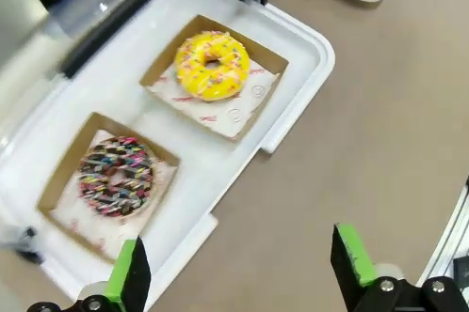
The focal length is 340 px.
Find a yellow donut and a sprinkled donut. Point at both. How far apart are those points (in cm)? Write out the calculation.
Yellow donut: at (209, 84), depth ≈ 39.8 cm
Sprinkled donut: at (121, 158), depth ≈ 36.5 cm
Difference in the image plane ≈ 12.9 cm
Depth difference = 39.8 − 36.5 = 3.3 cm
Straight-line distance = √(difference in the image plane² + depth difference²) = √(12.9² + 3.3²) = 13.3 cm
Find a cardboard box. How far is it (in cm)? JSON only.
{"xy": [266, 57], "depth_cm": 42.9}
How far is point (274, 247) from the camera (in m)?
0.375
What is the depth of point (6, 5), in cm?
166.7
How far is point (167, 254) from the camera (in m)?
0.360
